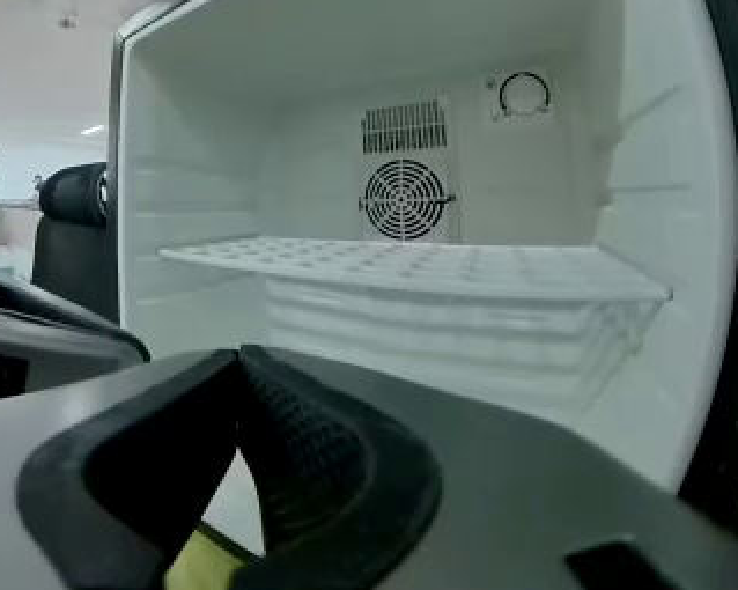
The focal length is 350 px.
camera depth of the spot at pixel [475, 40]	25.3 cm.
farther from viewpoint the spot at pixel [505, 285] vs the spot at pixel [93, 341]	The spot at pixel [505, 285].
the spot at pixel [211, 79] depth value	27.2 cm.
